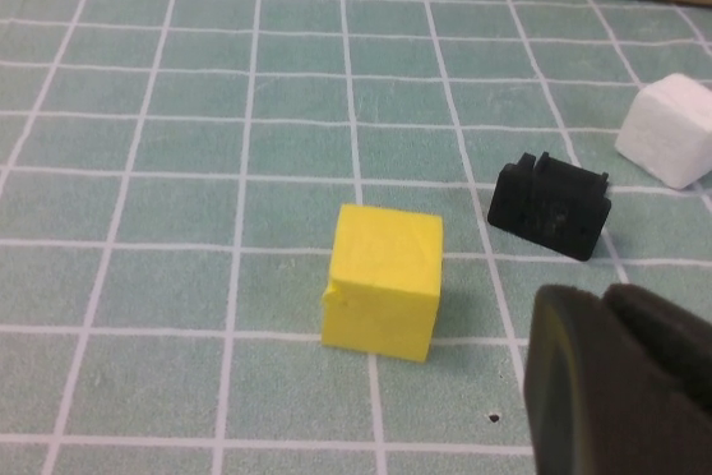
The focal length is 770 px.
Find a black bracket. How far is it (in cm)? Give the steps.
Position in the image: (549, 208)
Opposite edges: (535, 243), (565, 162)
Size in the image = sqrt((565 - 535)^2 + (243 - 162)^2) = 86 px
Real size: about 3.3 cm
Depth = focal length * real size / size in the image = 770 * 3.3 / 86 = 29.5 cm
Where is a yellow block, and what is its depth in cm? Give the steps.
Position in the image: (383, 278)
Opposite edges: (371, 353), (397, 210)
Size in the image = sqrt((397 - 371)^2 + (353 - 210)^2) = 145 px
Real size: about 4.8 cm
Depth = focal length * real size / size in the image = 770 * 4.8 / 145 = 25.5 cm
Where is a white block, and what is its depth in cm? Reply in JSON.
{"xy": [667, 129], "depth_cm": 31.9}
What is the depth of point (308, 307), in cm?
27.4
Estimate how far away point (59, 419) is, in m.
0.24
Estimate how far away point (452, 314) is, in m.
0.27
